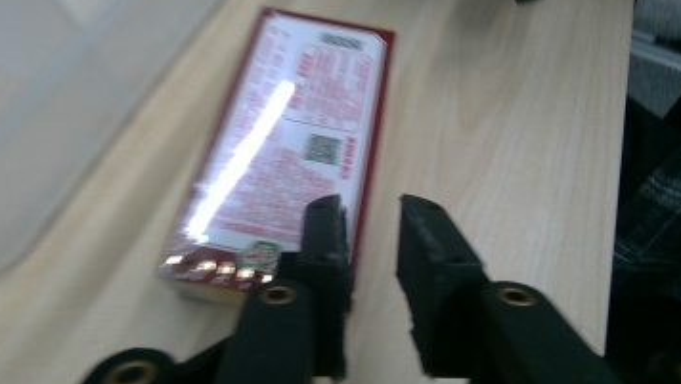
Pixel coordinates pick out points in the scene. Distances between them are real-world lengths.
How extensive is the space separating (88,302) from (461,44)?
0.196m

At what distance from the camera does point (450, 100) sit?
0.630 feet

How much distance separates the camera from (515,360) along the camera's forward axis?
5.6 cm

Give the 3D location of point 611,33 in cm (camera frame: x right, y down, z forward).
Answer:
(14.4, -8.4, 22.4)

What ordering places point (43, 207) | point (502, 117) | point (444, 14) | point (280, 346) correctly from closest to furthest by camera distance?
point (280, 346)
point (43, 207)
point (502, 117)
point (444, 14)

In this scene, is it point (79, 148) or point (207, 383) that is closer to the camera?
point (207, 383)

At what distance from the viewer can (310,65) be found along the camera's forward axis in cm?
16.2

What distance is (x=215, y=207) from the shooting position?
131 millimetres

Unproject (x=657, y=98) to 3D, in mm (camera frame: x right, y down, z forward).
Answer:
(950, -281, 1258)

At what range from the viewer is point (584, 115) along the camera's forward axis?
195mm

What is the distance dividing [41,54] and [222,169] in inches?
4.55

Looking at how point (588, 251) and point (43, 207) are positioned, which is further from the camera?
point (588, 251)

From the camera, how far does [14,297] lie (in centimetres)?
13.4

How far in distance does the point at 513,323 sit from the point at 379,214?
0.330 feet

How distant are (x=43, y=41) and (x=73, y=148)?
3.21 inches

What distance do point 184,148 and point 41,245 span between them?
6.1 centimetres

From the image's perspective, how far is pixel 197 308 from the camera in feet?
0.456

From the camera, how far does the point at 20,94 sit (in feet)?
0.556

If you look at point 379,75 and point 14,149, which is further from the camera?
point 379,75

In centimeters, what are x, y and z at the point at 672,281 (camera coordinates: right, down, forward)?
(15.7, 4.3, 19.6)

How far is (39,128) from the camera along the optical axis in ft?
0.395

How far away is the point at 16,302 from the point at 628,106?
0.373 meters

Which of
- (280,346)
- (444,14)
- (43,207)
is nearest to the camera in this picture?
(280,346)
